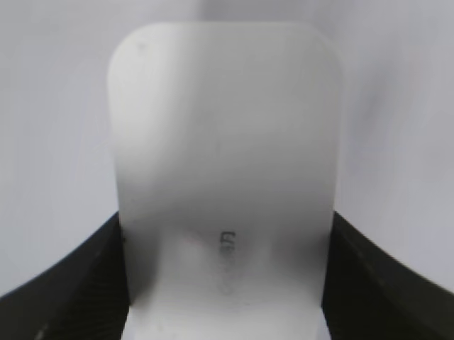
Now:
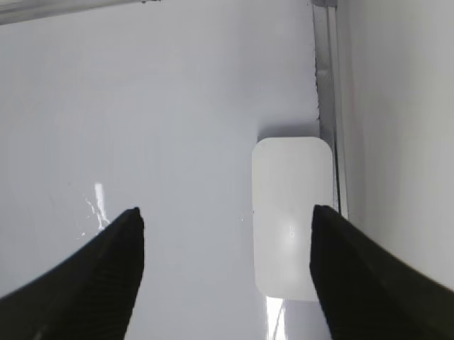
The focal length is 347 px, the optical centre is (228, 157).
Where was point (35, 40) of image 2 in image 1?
out of view
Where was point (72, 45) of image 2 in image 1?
out of view
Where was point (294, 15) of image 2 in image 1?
out of view
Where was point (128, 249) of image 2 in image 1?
on the gripper
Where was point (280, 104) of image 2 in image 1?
out of view
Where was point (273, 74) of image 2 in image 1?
out of view
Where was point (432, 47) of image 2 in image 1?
out of view
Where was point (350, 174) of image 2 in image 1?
out of view
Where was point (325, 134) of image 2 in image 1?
out of view
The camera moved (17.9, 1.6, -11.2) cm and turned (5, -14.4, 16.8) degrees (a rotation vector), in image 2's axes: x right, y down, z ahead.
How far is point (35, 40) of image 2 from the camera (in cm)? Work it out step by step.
In image 1: out of view, so can't triangulate
Estimated depth ≈ 33.9 cm
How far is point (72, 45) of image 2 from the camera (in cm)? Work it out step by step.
In image 1: out of view, so can't triangulate
Estimated depth ≈ 33.1 cm
